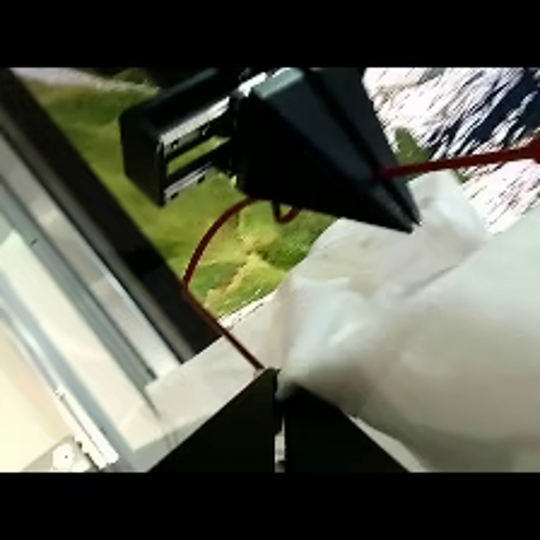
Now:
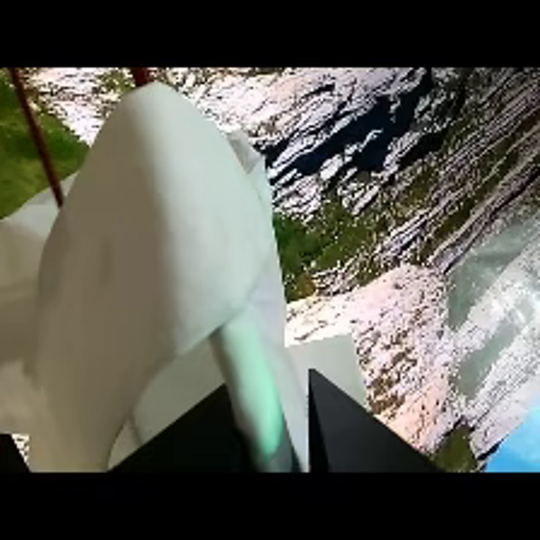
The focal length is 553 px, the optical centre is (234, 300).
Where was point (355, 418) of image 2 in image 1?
on the gripper
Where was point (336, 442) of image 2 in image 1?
on the gripper
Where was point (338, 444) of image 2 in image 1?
on the gripper
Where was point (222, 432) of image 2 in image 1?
on the gripper
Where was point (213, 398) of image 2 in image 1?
on the gripper
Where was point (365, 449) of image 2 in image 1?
on the gripper
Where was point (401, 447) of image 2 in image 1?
on the gripper
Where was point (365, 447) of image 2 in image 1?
on the gripper
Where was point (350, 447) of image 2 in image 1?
on the gripper
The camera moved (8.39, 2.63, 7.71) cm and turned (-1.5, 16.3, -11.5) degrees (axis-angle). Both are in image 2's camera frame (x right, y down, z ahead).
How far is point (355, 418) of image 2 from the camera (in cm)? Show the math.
Same point in image 1: it moves with the camera, so can't triangulate
Depth by eye ≈ 12.9 cm
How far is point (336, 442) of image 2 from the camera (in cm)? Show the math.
Same point in image 1: it moves with the camera, so can't triangulate
Depth by eye ≈ 11.9 cm
